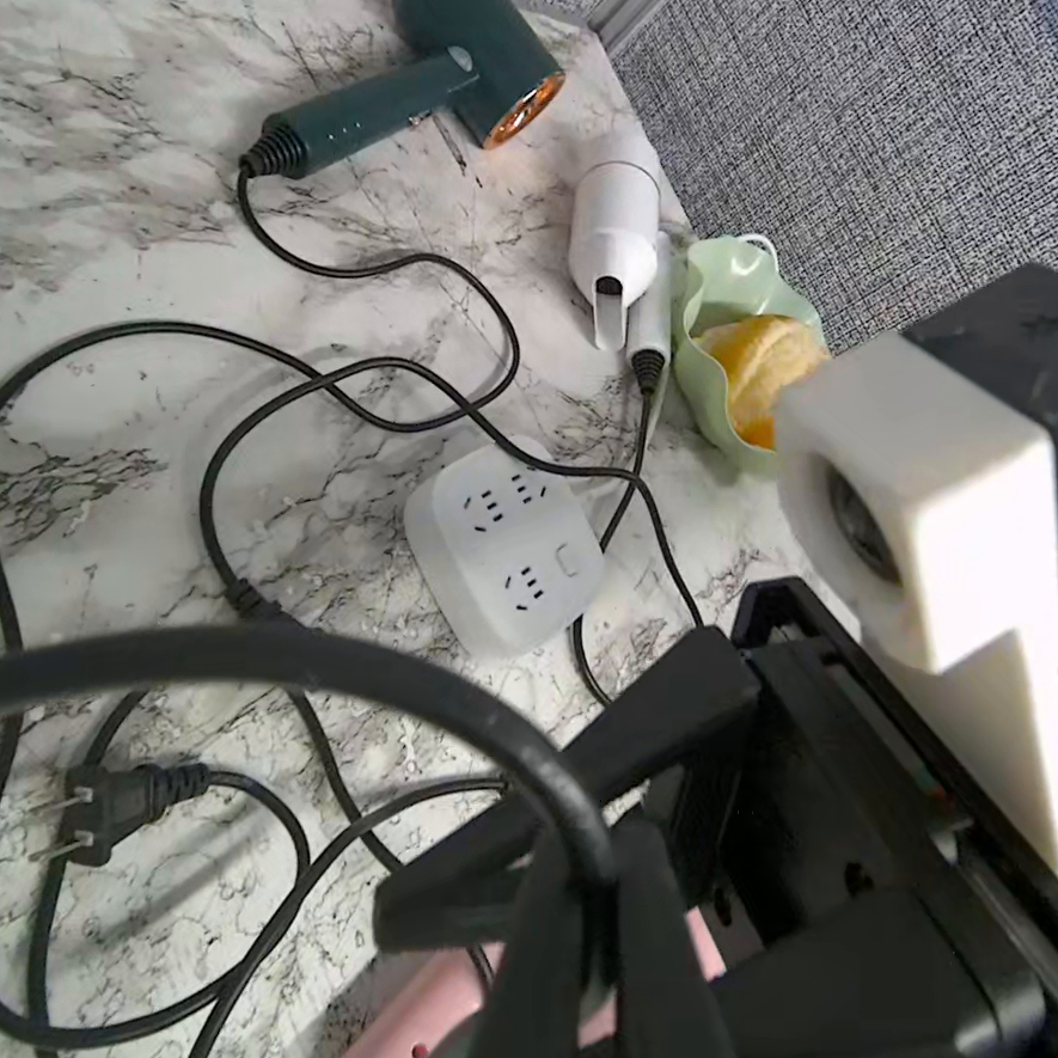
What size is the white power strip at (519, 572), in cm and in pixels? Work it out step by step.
True size ≈ 9.5 cm
Endpoints: (458, 458), (553, 634)
Size in the image = sqrt((553 - 458)^2 + (634 - 458)^2) = 200 px
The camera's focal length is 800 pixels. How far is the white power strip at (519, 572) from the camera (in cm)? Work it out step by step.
Depth = focal length * true size / size in the image = 800 * 9.5 / 200 = 38.0 cm
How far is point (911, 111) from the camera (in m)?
0.709
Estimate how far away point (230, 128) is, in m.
0.422
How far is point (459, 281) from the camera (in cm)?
50.2
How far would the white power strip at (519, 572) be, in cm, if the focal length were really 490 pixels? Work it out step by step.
Depth = focal length * true size / size in the image = 490 * 9.5 / 200 = 23.3 cm
